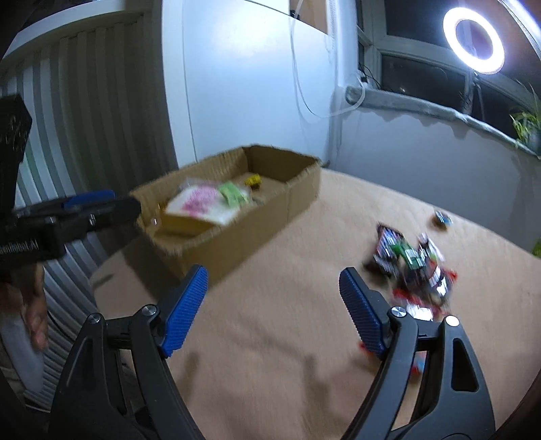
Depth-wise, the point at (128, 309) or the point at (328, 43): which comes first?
point at (128, 309)

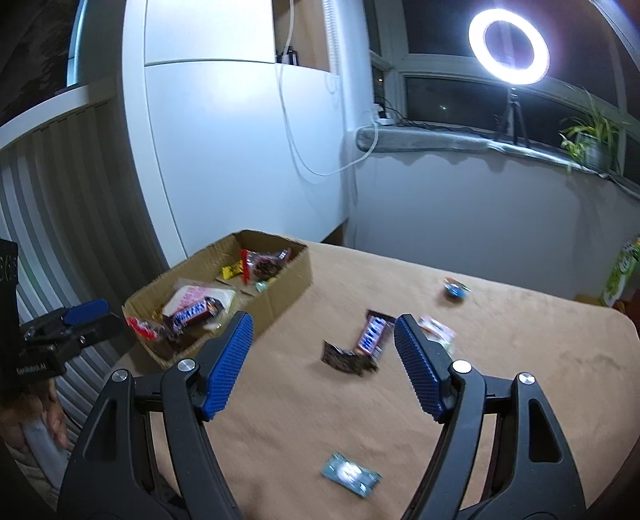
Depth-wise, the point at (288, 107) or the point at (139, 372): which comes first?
point at (139, 372)

